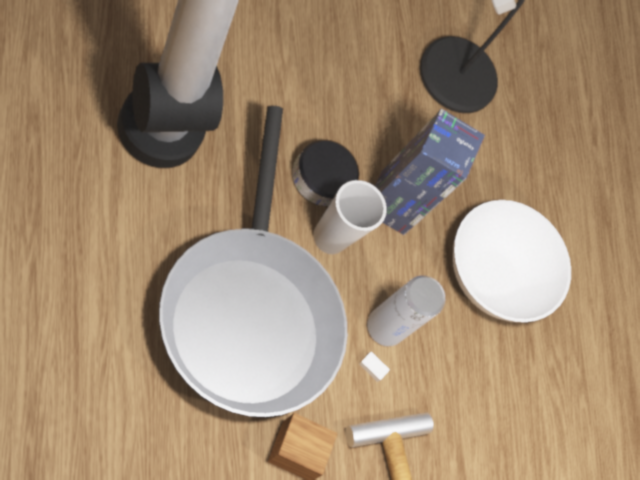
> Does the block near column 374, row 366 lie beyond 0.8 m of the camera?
yes
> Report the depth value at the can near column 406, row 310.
About 1.67 m.
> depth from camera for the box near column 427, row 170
Maybe 1.70 m.
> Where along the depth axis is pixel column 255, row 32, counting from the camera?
Depth: 1.88 m.
